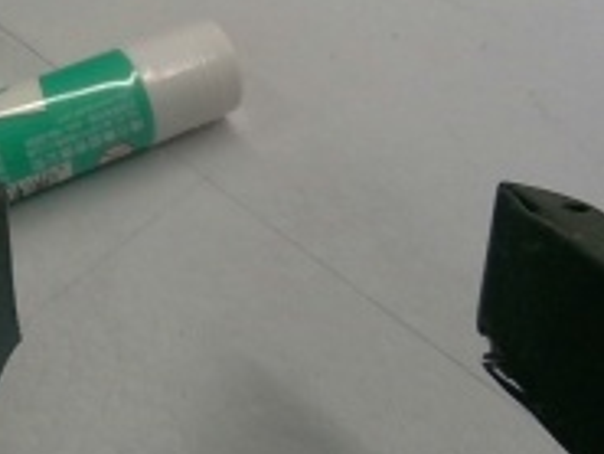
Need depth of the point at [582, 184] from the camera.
approx. 19.3 cm
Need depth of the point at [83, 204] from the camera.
approx. 16.6 cm
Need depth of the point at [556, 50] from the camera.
approx. 22.5 cm
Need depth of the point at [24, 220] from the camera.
approx. 16.1 cm
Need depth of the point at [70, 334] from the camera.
approx. 14.6 cm
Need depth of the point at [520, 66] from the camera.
approx. 21.8 cm
